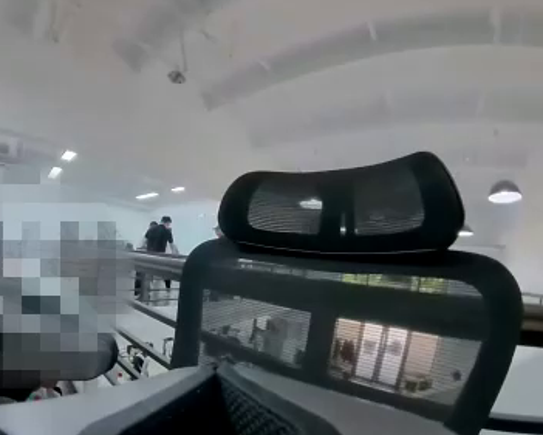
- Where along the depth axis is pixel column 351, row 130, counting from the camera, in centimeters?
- ~405.7 centimeters
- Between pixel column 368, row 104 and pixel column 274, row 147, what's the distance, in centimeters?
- ~195.8 centimeters
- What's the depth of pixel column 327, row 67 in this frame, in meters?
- ~3.022 meters
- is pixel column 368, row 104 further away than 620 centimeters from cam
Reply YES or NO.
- NO
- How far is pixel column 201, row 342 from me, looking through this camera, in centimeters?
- ~38.3 centimeters
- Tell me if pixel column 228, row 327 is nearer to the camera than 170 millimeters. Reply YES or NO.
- NO
